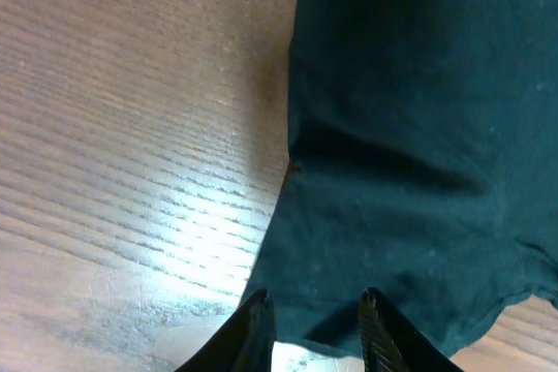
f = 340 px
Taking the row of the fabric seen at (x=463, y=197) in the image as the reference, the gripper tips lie below it.
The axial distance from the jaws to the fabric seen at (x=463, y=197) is 8.6 cm.
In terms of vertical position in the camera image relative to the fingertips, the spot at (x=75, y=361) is further down.
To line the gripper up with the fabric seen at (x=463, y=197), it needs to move 7.8 cm right.
